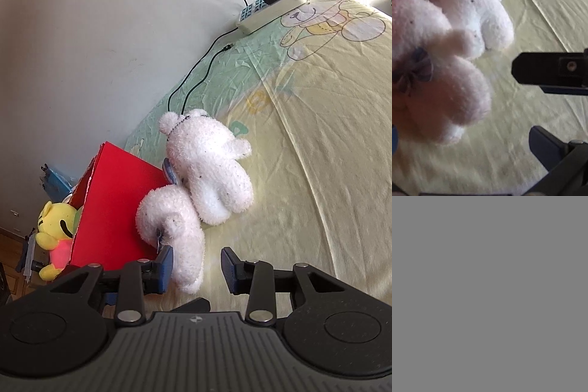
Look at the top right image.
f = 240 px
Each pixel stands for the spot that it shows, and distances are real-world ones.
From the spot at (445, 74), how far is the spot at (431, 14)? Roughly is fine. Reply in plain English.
In the real scene, the spot at (445, 74) and the spot at (431, 14) are separated by 5 cm, point to point.
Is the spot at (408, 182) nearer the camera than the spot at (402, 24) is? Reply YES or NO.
NO
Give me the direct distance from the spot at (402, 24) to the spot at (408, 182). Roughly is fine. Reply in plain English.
Straight-line distance, the spot at (402, 24) to the spot at (408, 182): 12 cm.
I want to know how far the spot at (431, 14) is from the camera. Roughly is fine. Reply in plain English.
Looking through the camera, the spot at (431, 14) is about 16 cm away.
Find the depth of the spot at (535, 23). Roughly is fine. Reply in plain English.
The distance between the lens and the spot at (535, 23) is 25 cm.
